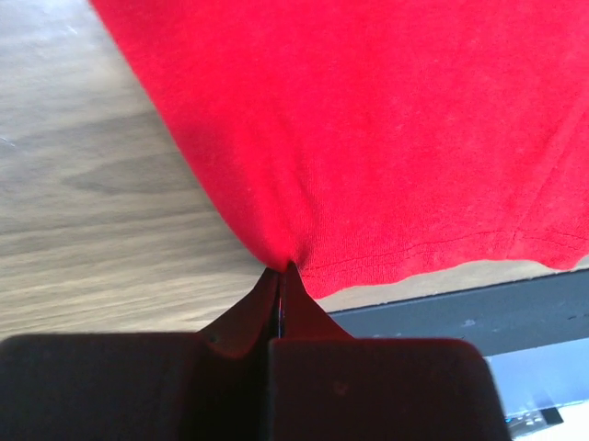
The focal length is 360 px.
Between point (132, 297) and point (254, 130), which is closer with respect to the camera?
point (254, 130)

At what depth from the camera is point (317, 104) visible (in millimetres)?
91

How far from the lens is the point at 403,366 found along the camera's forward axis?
3.1 cm

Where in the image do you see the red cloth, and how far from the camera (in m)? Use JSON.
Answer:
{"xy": [368, 138], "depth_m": 0.102}

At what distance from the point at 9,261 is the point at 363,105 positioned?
0.12 m

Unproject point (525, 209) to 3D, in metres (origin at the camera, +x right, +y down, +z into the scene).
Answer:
(0.090, -0.006, 0.140)

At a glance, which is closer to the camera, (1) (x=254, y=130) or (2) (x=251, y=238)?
(1) (x=254, y=130)

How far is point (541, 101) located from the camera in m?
0.10

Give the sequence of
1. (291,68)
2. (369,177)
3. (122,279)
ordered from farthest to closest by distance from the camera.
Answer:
(122,279), (369,177), (291,68)

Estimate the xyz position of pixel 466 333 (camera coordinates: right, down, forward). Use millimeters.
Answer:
(120, 77, 253)

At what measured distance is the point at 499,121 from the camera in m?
0.10

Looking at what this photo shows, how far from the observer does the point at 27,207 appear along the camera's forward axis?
104mm

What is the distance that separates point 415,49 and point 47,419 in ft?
0.30

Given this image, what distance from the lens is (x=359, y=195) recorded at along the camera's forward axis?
0.12 meters

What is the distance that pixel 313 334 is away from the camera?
0.08 m

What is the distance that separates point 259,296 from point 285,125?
0.05 metres

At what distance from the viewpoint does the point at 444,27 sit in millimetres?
81

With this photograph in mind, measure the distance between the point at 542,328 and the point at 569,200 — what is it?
178 millimetres
